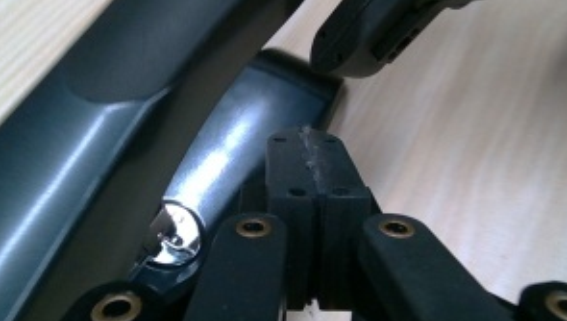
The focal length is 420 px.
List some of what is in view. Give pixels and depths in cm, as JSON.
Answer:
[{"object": "glossy black plastic armrest", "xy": [56, 156], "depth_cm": 8.0}]

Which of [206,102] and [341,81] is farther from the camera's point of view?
[341,81]

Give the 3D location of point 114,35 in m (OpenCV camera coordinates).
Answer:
(-0.037, -0.027, 0.089)

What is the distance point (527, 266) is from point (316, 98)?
0.104 meters

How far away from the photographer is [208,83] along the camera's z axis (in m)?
0.098

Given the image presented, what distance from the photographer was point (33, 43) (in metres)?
0.219

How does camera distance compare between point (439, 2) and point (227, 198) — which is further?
point (227, 198)

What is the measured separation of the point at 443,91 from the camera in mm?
199

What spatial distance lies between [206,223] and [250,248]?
84mm

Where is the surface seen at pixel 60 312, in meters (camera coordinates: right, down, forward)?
(-0.039, 0.027, 0.072)

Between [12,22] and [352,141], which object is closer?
[352,141]

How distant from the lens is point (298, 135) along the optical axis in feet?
0.397

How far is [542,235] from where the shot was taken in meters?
0.163

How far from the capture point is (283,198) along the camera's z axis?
0.270 feet

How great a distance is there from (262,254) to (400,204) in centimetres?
11.4

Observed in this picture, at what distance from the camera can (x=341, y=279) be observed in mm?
85

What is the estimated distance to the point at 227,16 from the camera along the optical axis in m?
0.095
